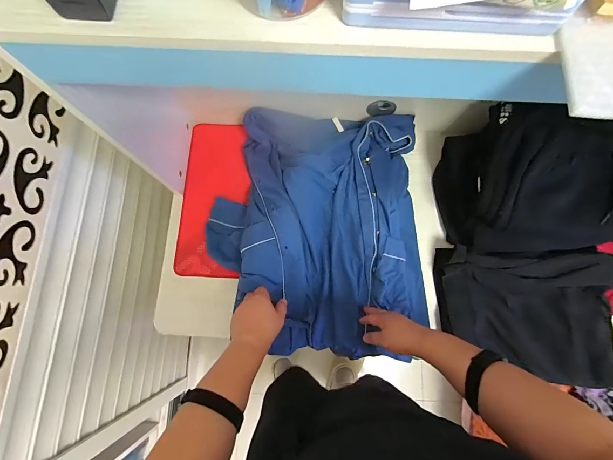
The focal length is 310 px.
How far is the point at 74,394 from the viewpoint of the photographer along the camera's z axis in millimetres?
678

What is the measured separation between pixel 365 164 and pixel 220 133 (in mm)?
377

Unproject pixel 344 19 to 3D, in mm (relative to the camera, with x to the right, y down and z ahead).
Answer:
(35, -196, 286)

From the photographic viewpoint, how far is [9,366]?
52.4cm

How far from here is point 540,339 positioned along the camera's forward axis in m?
0.673

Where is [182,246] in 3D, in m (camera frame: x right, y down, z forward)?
(-0.297, 0.039, 0.734)

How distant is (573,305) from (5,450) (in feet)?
3.682

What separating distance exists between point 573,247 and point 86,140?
1060 millimetres

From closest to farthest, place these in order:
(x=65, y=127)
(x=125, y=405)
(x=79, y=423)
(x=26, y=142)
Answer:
(x=26, y=142) → (x=65, y=127) → (x=79, y=423) → (x=125, y=405)

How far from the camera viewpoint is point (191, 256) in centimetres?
72.9

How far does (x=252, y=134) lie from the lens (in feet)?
2.405

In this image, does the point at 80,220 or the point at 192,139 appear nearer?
the point at 80,220

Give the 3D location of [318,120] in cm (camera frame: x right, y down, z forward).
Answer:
(3.0, -27.0, 76.0)

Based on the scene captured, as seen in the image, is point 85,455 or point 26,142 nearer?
point 26,142

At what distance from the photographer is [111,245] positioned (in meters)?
0.767

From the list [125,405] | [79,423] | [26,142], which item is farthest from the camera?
[125,405]

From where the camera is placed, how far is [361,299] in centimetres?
69.2

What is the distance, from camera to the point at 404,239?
702 millimetres

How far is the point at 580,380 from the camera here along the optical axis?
651 mm

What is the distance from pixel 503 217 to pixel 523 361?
33.1 centimetres

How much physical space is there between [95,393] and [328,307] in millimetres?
602

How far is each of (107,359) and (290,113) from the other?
0.770 metres

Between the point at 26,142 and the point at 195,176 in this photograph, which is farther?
the point at 195,176
